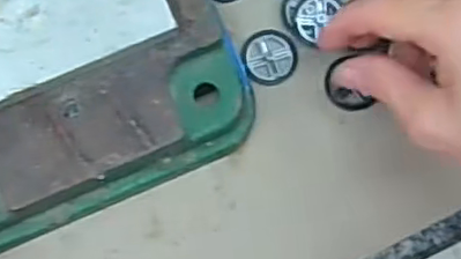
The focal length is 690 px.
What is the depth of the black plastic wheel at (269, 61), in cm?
34.8
